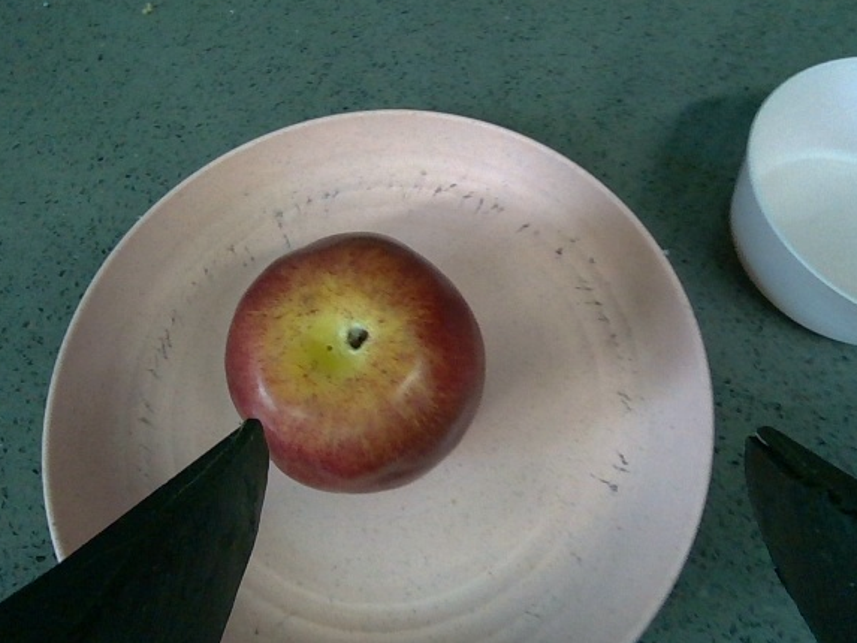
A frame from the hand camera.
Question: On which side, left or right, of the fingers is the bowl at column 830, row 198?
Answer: right

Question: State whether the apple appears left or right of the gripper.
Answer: left

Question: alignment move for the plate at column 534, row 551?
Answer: 2.0 cm right, 10.0 cm down

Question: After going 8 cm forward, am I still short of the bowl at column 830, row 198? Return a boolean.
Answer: true

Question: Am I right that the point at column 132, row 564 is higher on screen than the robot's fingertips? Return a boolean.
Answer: false

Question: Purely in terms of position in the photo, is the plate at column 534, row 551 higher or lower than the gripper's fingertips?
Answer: lower

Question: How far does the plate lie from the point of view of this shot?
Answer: 20.3 cm

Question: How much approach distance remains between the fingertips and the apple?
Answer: 5.6 cm

